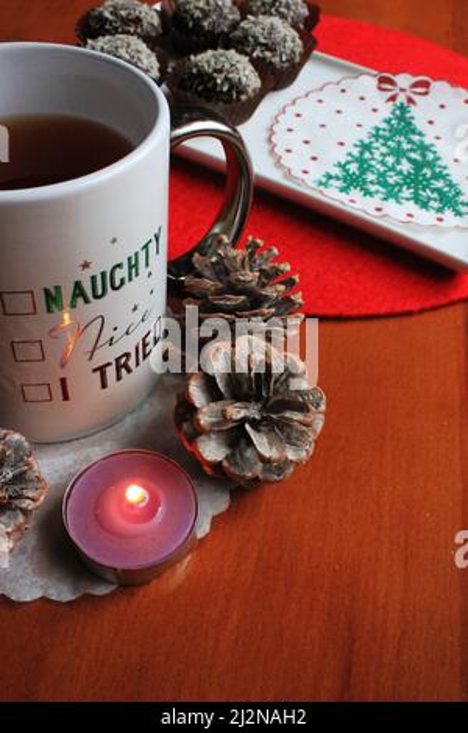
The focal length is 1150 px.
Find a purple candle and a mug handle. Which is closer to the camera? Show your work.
Purple candle: at (131, 515), depth: about 31.9 cm
Mug handle: at (233, 181), depth: about 37.1 cm
Comparison: 31.9 < 37.1
Closer to the camera: purple candle
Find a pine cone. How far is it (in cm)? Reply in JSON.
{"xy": [250, 412], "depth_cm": 32.4}
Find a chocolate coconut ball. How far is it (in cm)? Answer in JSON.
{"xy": [220, 77], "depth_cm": 45.6}
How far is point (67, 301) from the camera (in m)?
0.306
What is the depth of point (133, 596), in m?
0.317
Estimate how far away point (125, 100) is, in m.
0.323
